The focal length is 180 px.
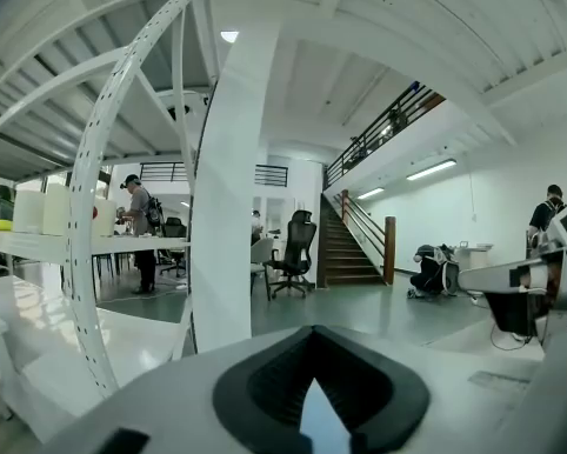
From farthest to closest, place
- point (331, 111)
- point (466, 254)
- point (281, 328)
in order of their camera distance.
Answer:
1. point (331, 111)
2. point (466, 254)
3. point (281, 328)

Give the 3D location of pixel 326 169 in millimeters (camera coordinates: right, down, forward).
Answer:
(1725, -2380, 7022)

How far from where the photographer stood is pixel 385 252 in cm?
291.1

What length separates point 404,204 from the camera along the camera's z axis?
13.013ft

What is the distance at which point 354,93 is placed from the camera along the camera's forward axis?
16.332ft

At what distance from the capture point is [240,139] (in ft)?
2.377

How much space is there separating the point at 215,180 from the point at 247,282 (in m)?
0.504

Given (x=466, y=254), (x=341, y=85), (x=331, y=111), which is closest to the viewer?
(x=466, y=254)

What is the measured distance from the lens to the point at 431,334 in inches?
40.84

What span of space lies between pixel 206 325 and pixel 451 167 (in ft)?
14.689

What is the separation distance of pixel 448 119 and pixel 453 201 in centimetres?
179.0

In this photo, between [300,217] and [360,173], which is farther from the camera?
[360,173]

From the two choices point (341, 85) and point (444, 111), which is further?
point (341, 85)

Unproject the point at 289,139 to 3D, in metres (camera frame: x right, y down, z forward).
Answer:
(0.198, -3.540, 6.828)

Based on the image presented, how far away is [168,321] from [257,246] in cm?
114.2

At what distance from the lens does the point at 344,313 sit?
5.517 ft

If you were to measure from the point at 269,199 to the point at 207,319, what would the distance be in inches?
249.63

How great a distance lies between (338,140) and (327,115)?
1.082 m

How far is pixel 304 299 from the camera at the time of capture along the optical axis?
2137mm

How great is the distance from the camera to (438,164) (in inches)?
95.75

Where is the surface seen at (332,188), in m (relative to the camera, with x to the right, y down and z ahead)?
(1.664, -1.346, 5.925)

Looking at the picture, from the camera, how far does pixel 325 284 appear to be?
268.7 cm

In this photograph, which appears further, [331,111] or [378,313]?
[331,111]
